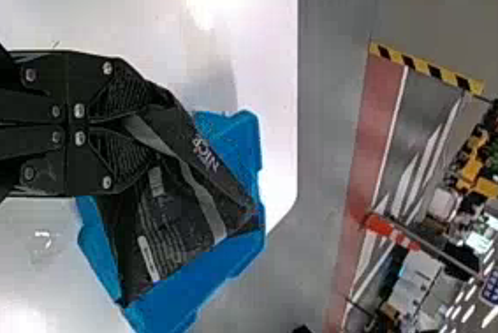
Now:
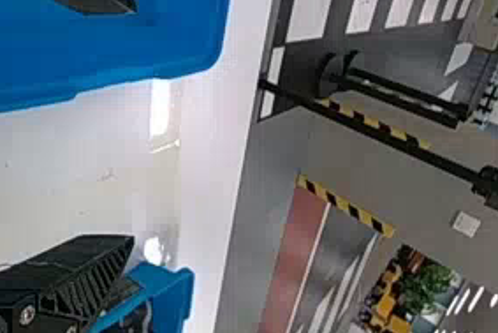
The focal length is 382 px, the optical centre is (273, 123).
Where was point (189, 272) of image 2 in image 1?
[250, 115]
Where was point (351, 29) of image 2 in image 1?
out of view
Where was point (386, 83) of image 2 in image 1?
out of view
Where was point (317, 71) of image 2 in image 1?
out of view
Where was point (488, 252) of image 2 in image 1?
out of view
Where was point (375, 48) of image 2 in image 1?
out of view
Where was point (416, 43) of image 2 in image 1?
out of view
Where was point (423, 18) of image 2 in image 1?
out of view
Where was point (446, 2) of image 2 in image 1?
out of view
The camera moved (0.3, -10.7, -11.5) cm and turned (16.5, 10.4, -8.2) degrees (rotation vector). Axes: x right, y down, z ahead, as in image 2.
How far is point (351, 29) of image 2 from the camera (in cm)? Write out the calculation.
In image 1: out of view, so can't triangulate
Estimated depth ≈ 266.1 cm
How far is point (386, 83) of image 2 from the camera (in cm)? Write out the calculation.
In image 1: out of view, so can't triangulate
Estimated depth ≈ 263.8 cm
